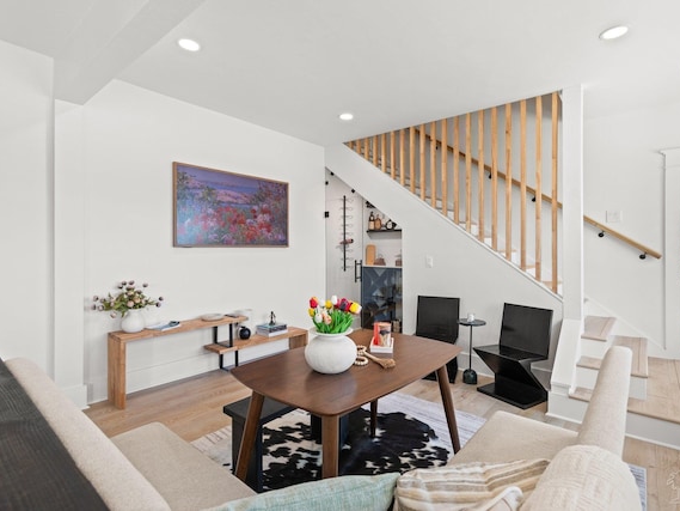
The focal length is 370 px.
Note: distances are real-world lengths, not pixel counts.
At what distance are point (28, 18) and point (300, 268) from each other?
10.4 feet

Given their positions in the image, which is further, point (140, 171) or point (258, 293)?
point (258, 293)

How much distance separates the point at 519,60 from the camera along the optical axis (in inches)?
106

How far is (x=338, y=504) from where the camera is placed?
74cm

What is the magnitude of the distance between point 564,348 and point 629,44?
7.34 ft

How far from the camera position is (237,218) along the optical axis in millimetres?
3936

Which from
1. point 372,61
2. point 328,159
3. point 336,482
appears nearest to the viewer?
point 336,482

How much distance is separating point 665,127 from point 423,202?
2479mm

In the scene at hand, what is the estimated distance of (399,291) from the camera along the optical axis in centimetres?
553

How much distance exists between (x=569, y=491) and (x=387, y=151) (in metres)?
4.44

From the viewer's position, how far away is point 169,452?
1.42 m

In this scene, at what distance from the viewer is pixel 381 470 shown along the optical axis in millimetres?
2035

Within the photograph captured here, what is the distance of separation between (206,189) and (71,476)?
3.27 m

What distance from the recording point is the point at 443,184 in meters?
4.05

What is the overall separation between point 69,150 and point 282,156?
7.10ft

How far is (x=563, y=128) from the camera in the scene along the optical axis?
319cm

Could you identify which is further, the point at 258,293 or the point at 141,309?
the point at 258,293

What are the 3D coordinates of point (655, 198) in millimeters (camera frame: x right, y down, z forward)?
(3237, -589, 3715)

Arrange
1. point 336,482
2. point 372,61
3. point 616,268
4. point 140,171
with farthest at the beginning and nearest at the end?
point 616,268, point 140,171, point 372,61, point 336,482

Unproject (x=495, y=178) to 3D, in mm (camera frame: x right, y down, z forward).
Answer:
(1527, -751, 3604)

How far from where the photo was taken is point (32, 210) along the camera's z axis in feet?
8.79

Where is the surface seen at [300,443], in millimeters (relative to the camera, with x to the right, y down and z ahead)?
(-245, 1177, 2343)
